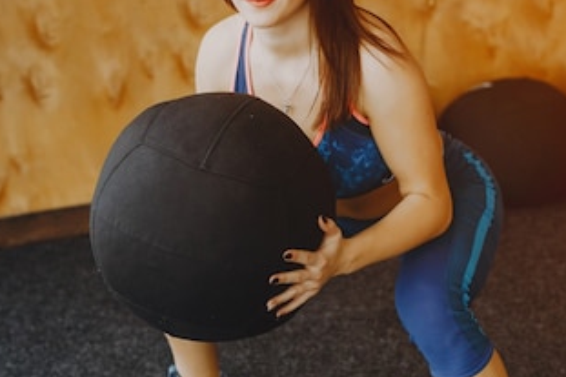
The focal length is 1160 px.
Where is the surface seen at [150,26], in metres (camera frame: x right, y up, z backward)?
(-0.38, 0.47, -3.37)

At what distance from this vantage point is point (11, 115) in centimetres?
338

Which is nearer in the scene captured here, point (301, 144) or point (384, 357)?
point (301, 144)

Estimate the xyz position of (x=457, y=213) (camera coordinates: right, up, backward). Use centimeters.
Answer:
(30, -4, -196)

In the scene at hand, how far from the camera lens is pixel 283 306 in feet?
5.74

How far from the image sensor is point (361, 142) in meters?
1.92

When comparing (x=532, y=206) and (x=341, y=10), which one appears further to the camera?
(x=532, y=206)

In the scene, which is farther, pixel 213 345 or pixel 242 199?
pixel 213 345

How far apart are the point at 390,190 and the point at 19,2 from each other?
5.31 ft

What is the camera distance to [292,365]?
2.67m

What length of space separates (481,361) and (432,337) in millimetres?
97

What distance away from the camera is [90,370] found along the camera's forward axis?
8.97 ft

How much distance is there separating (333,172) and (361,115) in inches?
5.1

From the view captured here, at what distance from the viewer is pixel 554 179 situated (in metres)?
3.29

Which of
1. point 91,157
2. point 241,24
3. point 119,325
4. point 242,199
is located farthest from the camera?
point 91,157

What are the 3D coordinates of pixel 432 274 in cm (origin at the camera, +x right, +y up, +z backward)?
(25, -14, -191)

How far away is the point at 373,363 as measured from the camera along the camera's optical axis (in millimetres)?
2643

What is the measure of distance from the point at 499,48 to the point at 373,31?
1.80 meters

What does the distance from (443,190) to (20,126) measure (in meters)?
1.85

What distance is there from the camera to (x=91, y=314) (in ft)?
9.87

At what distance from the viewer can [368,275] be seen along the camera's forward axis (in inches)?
122

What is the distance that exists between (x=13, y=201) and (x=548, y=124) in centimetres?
158

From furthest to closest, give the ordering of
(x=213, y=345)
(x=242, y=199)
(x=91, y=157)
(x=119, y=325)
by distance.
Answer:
(x=91, y=157), (x=119, y=325), (x=213, y=345), (x=242, y=199)
